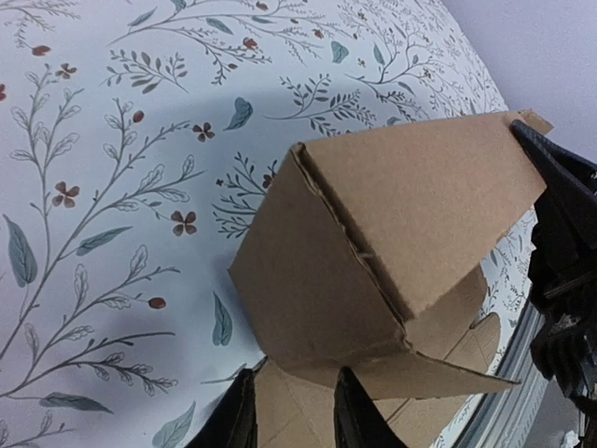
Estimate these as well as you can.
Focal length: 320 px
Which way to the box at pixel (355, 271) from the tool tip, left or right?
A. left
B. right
B
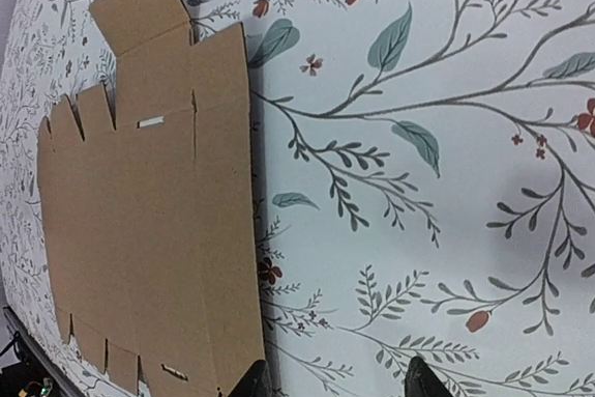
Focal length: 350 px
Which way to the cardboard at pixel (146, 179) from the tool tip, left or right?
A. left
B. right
A
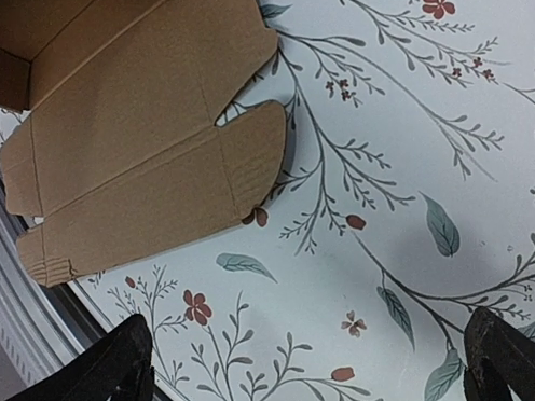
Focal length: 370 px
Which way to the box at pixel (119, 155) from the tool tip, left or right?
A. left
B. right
A
